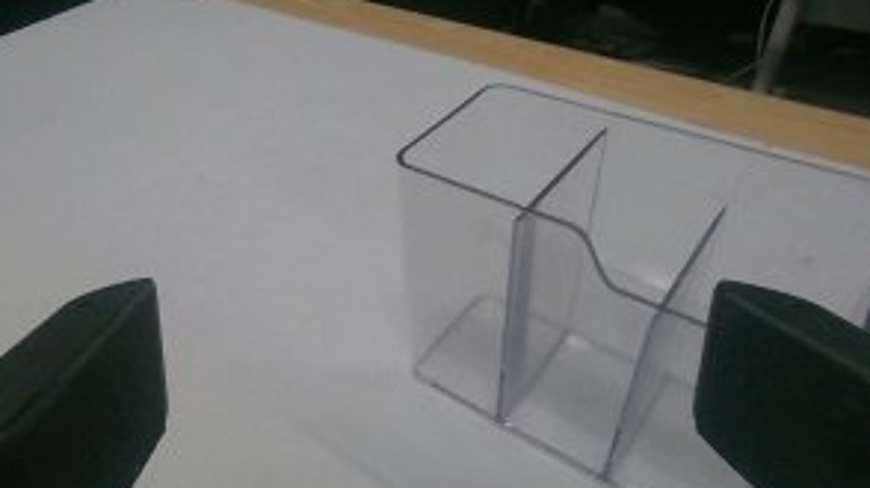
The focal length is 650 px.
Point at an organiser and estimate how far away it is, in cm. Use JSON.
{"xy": [563, 344], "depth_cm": 18.9}
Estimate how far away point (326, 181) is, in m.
0.37
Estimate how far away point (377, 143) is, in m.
0.40
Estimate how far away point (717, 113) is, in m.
0.42
